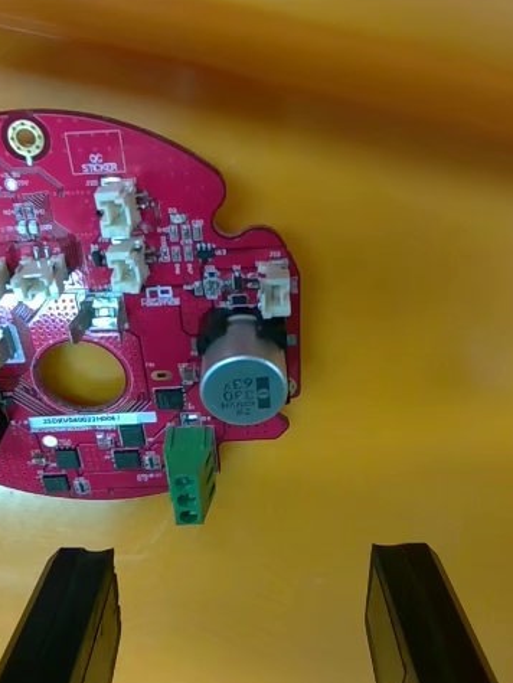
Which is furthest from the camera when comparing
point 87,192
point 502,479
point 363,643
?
point 363,643

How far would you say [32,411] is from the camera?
0.12 metres

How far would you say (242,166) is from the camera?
10.8 cm

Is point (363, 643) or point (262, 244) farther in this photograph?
point (363, 643)

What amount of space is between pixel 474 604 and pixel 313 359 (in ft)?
0.29

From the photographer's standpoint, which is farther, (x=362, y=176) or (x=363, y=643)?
(x=363, y=643)

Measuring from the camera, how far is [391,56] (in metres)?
0.10

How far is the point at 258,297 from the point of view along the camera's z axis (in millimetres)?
106

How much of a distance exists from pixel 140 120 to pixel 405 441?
9.3cm

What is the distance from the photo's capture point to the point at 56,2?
98mm

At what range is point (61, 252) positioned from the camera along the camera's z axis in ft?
0.34

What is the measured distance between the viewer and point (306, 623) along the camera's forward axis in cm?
16.3

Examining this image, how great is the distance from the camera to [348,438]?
0.14 meters

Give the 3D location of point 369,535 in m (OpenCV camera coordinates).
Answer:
(0.029, 0.049, 0.149)

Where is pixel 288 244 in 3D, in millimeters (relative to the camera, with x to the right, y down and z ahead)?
(7, -20, 115)

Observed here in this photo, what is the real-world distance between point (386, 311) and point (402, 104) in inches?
1.67

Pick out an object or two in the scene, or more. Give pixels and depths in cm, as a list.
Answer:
- board (104, 314): 11.0 cm

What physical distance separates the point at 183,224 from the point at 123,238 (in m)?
0.01
